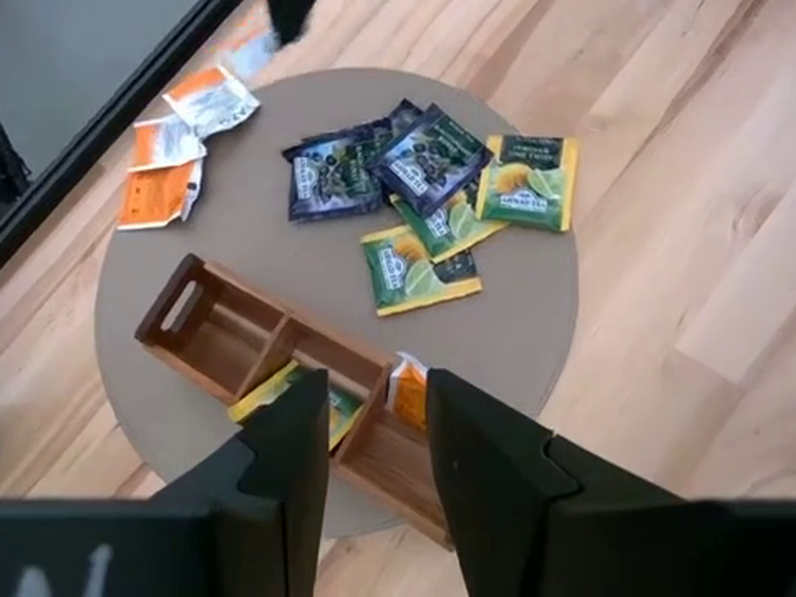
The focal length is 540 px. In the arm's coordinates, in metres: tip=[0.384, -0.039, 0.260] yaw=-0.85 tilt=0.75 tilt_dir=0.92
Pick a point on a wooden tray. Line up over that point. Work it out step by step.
Wooden tray: pixel (224, 334)
Spot straight below the gripper: (421, 480)
Error right in the picture: about -0.139 m
Error up in the picture: about 0.106 m
Picture right, in the arm's axes = (cos(yaw), sin(yaw)) = (cos(-0.85), sin(-0.85)) = (0.660, -0.751)
Picture up, in the arm's axes = (-sin(yaw), cos(yaw)) = (0.751, 0.660)
Move = error right * picture right + error up * picture up = -0.139 * (0.660, -0.751) + 0.106 * (0.751, 0.660) = (-0.012, 0.174) m
Target = tip + move = (0.384, -0.039) + (-0.012, 0.174) = (0.372, 0.135) m
Length of the move = sqrt((-0.012)^2 + 0.174^2) = 0.174 m
Lined up before moving (within 0.02 m)? 0.174 >= 0.02, so no
